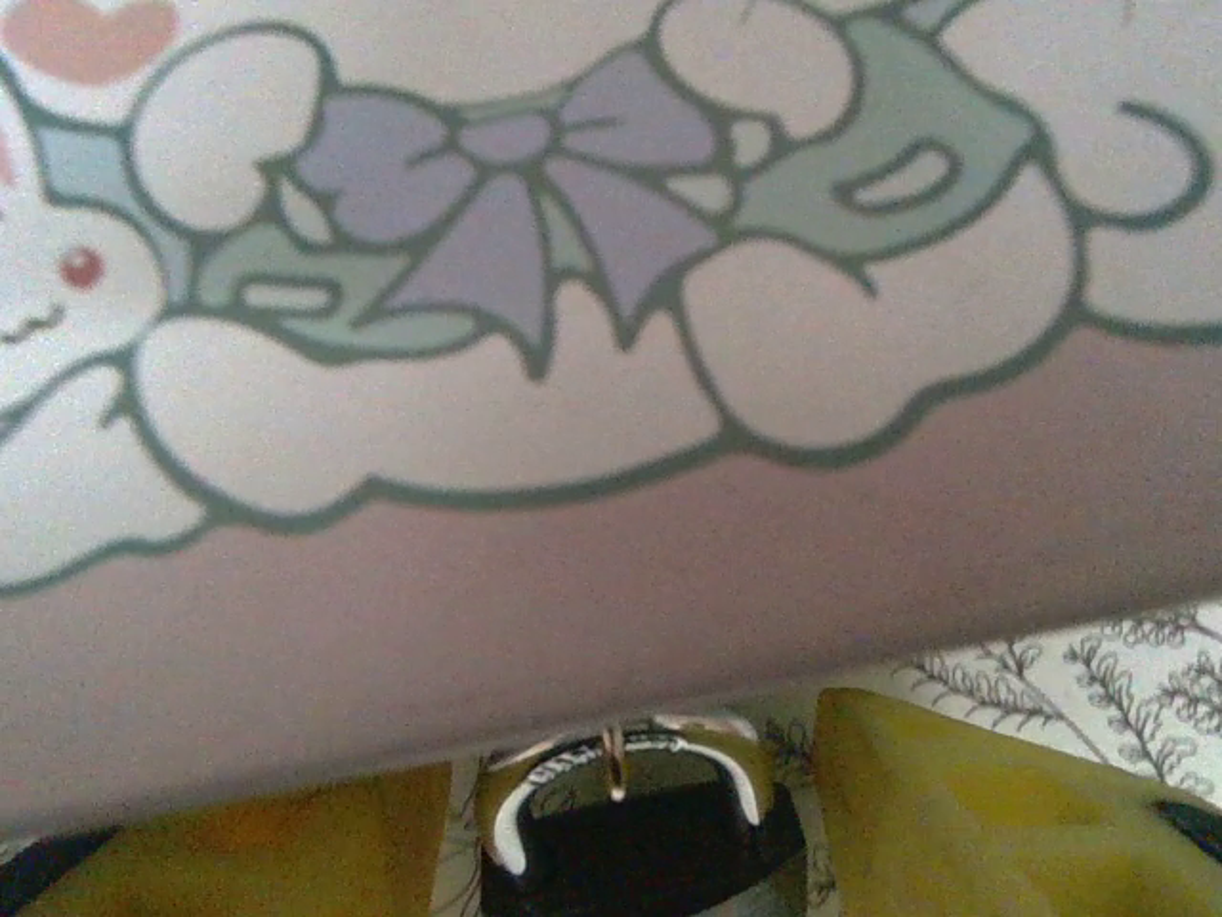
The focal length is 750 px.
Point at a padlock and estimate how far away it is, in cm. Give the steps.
Position in the image: (718, 845)
Opposite edges: (478, 816), (797, 816)
Size in pixels = 797 - 478 = 319 px
Actual size ≈ 3.8 cm
Distance from the camera = focal length × actual size / size in pixels = 750 × 3.8 / 319 = 8.9 cm
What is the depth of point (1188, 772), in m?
0.095
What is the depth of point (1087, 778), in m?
0.067
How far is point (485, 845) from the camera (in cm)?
8.5
